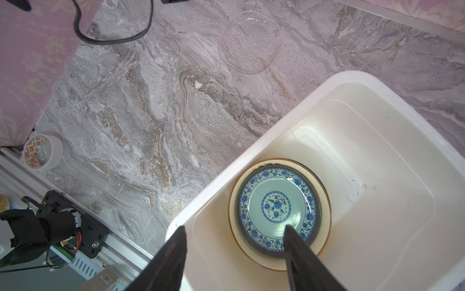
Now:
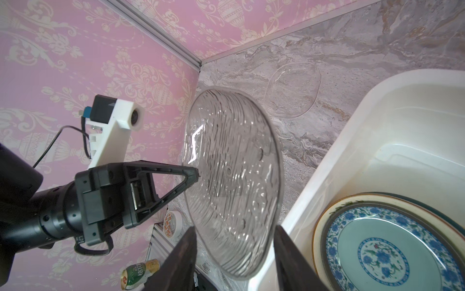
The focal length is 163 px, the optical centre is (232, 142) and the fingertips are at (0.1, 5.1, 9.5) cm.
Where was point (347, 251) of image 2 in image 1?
[255, 199]
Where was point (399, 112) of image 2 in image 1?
[332, 104]
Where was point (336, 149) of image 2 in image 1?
[284, 121]
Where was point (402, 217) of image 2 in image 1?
[299, 179]
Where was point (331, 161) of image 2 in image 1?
[277, 132]
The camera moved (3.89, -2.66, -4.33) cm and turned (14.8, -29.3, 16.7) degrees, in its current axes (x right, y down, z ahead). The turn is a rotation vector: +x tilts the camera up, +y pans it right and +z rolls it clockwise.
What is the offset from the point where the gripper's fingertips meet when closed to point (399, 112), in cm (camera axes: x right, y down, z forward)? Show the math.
In image 1: (332, 104)
Lens distortion: small
Without the rotation = (332, 104) rotated by (-14.8, 29.3, -16.7) degrees = (479, 78)
Shift in x = 479 - 399 = 80 px
Pixels from centre = 479 - 232 = 247 px
Depth = (focal length · move right - pixels from centre · move ahead) / shift = (163 · 3.89 - 247 · (-4.33)) / 80 = (634.07 - (-1069.51)) / 80 = 1703.58 / 80 = 21.3 cm
Right of the camera ≈ 21.9 cm
Down from the camera ≈ -3.6 cm
Offset = (right, down, depth) - fingertips = (21.9, -3.6, 21.3) - (0.1, 5.1, 9.5) = (21.8, -8.7, 11.8) cm
Between the fingers? no
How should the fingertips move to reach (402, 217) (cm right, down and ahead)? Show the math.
In image 1: (299, 179)
Lens distortion: small
Without the rotation = (299, 179) rotated by (-14.8, 29.3, -16.7) degrees = (482, 209)
Shift in x = 482 - 402 = 80 px
Pixels from centre = 482 - 232 = 250 px
Depth = (focal length · move right - pixels from centre · move ahead) / shift = (163 · 3.89 - 250 · (-4.33)) / 80 = (634.07 - (-1082.5)) / 80 = 1716.57 / 80 = 21.5 cm
Right of the camera ≈ 22.4 cm
Down from the camera ≈ 9.1 cm
Offset = (right, down, depth) - fingertips = (22.4, 9.1, 21.5) - (0.1, 5.1, 9.5) = (22.3, 4.0, 12.0) cm
Between the fingers? no
